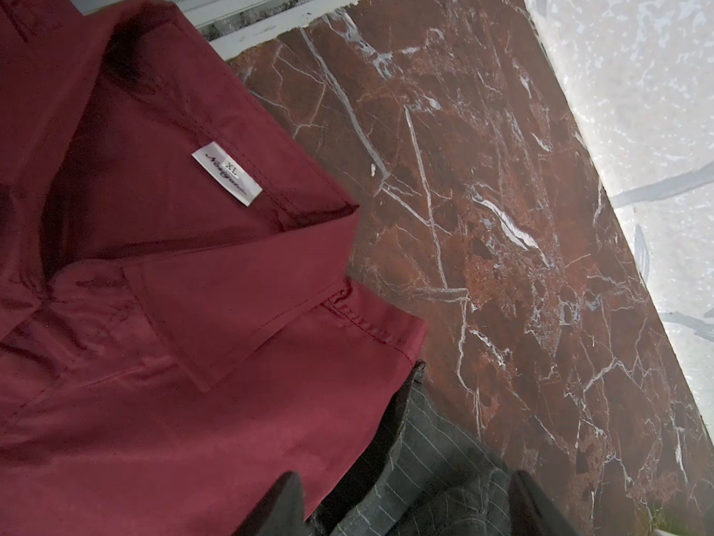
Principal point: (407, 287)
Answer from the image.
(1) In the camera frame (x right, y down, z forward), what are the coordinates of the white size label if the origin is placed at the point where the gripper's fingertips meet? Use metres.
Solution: (-0.096, -0.111, 0.086)
